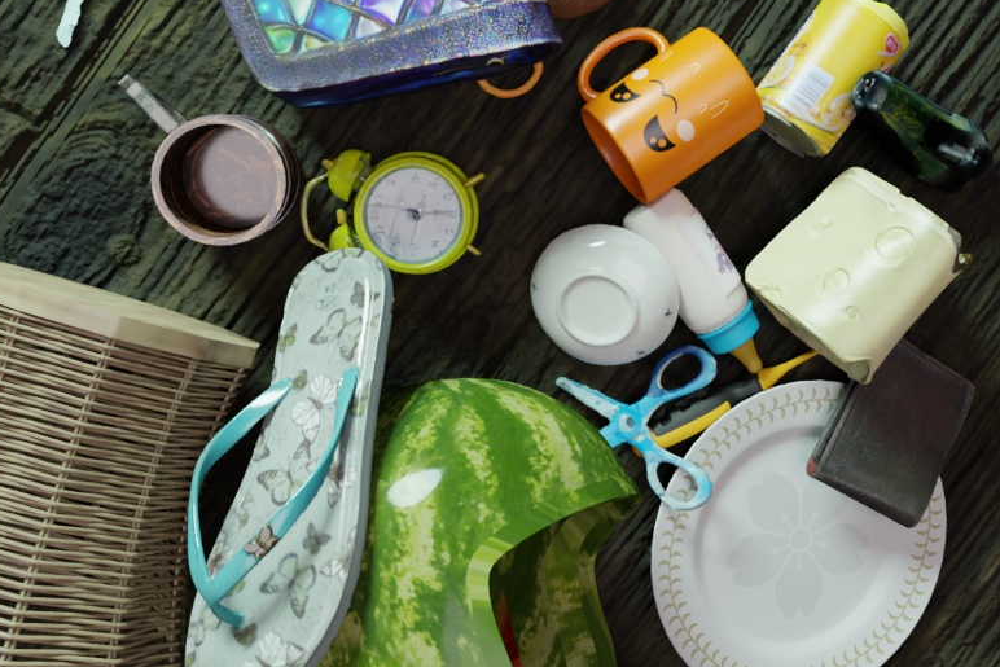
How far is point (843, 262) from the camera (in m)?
0.77
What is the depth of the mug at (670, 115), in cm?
79.8
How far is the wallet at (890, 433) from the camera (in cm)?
86.3
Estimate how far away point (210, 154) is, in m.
0.68
